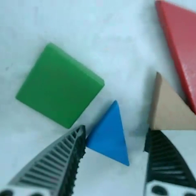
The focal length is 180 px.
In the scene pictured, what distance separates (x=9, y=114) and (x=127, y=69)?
3.20 inches

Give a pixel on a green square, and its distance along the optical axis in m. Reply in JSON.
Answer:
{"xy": [59, 85], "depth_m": 0.104}

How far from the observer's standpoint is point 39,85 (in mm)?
104

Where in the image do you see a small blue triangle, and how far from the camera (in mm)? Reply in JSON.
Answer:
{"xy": [108, 134], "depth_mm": 118}

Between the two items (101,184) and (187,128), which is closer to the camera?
(187,128)

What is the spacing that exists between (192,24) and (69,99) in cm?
7.6

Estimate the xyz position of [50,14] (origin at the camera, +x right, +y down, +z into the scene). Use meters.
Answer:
(-0.025, -0.044, 0.098)

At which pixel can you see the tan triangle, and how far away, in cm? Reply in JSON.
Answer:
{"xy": [170, 110], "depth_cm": 11.1}

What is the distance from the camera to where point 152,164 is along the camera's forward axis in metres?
0.090

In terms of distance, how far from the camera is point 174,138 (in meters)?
0.130

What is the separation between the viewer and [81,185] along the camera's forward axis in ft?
0.474

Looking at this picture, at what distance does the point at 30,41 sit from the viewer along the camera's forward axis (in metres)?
0.103

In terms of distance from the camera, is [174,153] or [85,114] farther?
[85,114]

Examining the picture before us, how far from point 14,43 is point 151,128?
96 mm

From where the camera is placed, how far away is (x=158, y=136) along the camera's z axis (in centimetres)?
11.0

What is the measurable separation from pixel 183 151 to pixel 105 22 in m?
0.104

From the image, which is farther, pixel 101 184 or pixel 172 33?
pixel 101 184

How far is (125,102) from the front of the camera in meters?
0.119

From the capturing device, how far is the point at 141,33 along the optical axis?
0.103m

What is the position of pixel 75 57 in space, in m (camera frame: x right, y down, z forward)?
(-0.013, -0.024, 0.107)
